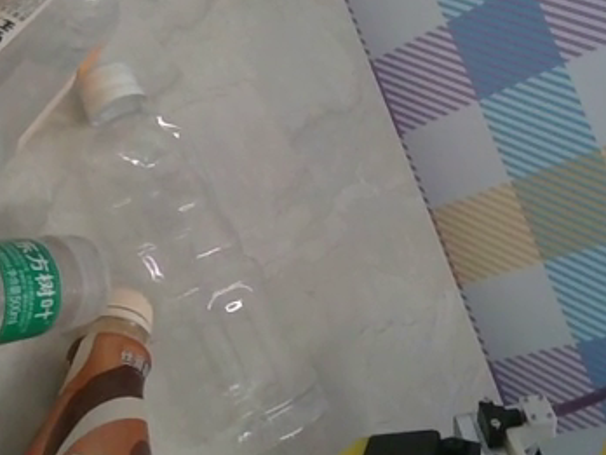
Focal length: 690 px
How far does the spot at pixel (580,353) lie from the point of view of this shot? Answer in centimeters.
About 70.6 cm.
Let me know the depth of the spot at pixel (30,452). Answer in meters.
About 0.253 m.
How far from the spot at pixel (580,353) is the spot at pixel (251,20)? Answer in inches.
About 18.1 in.
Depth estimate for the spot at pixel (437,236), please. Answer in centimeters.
About 71.0 cm.
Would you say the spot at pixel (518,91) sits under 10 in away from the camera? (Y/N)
N.
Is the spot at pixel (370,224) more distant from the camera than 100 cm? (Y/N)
N.
